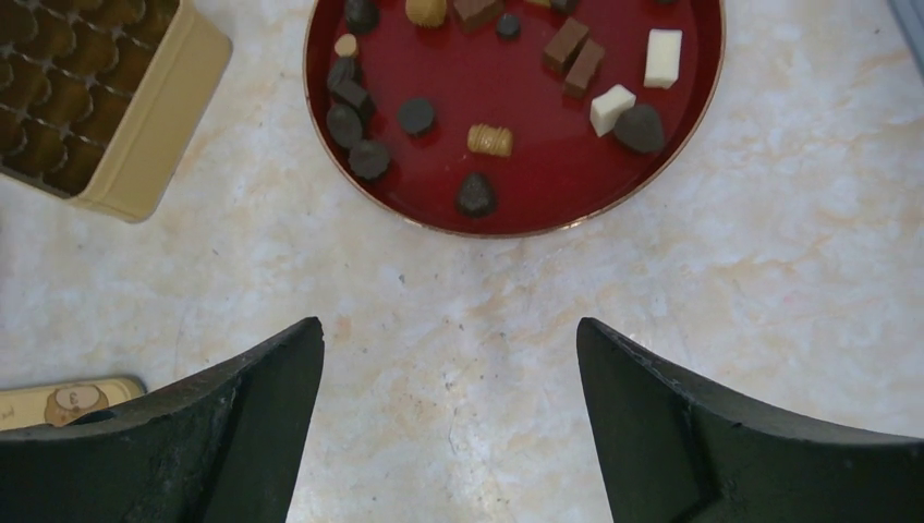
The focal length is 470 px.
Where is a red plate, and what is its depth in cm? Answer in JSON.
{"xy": [534, 181], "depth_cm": 33.9}
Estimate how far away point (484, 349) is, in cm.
32.9
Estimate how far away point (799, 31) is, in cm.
33.1
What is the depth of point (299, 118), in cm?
38.4
